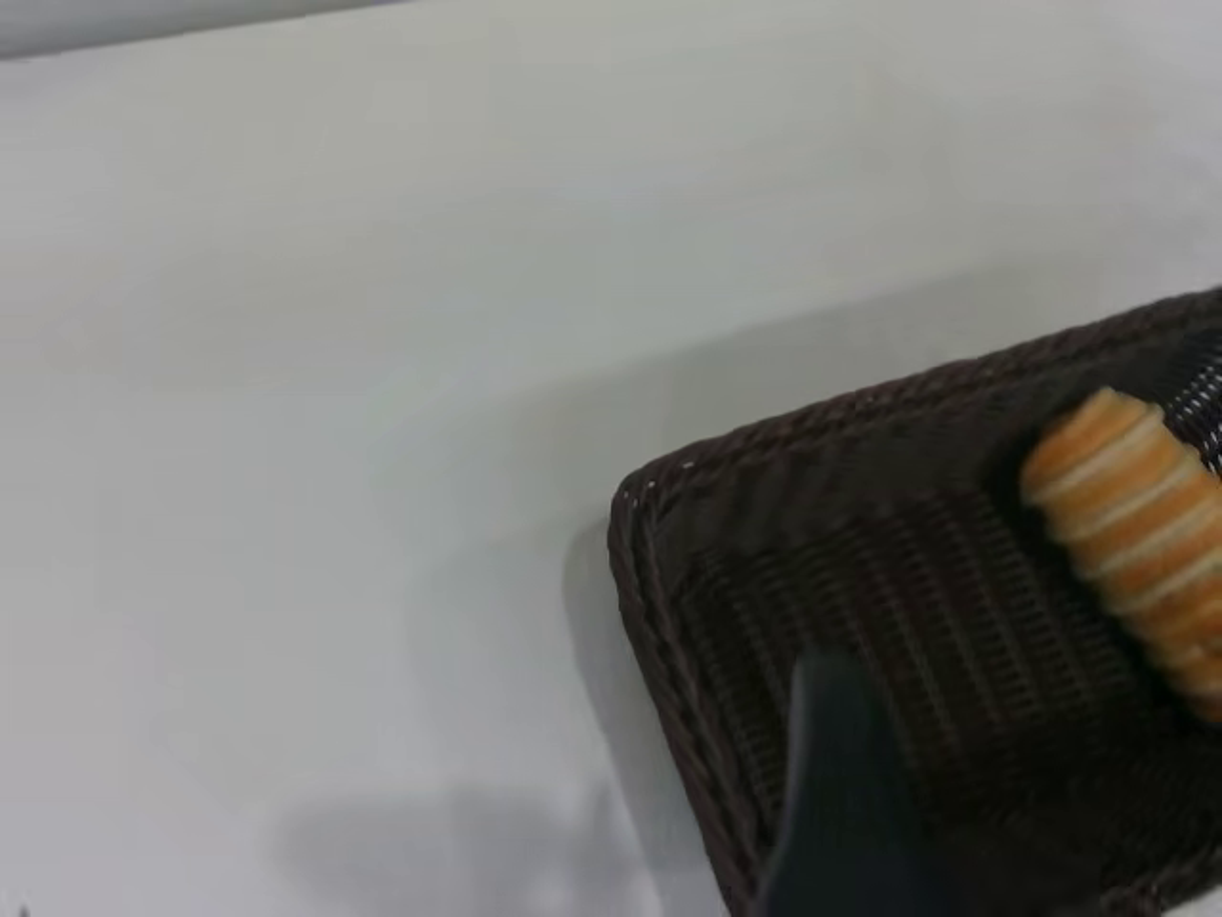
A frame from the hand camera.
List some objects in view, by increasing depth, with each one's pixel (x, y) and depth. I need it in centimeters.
1. golden brown bread: [1137, 512]; 46.8 cm
2. dark brown woven basket: [1051, 767]; 48.4 cm

